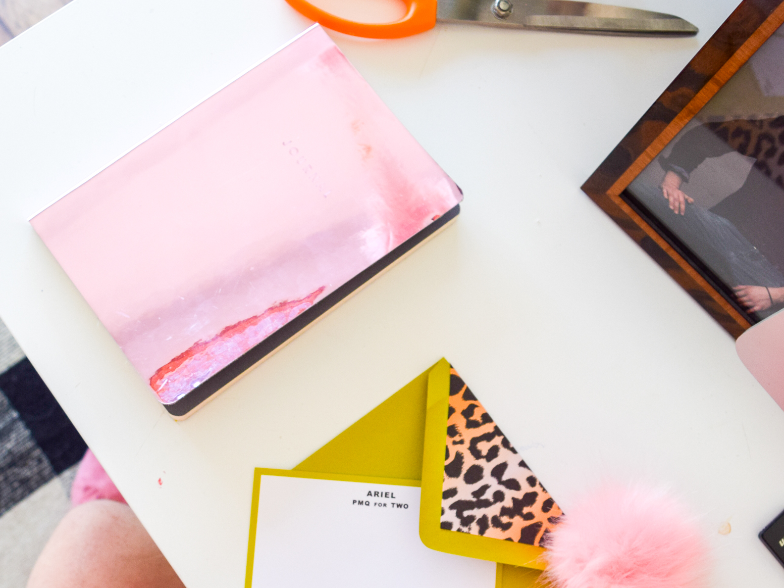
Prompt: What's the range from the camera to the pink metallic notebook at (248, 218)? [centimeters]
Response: The camera is 51.7 cm from the pink metallic notebook at (248, 218).

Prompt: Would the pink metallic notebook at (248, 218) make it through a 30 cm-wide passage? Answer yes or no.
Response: Yes

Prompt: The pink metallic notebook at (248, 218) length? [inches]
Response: Best guess, 7.4 in.

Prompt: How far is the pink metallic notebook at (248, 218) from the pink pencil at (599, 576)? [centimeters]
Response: About 25.9 cm, straight-line.

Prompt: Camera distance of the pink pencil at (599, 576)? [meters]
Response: About 0.502 m from the camera.

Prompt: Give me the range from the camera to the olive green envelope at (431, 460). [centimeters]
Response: Roughly 52.6 cm.

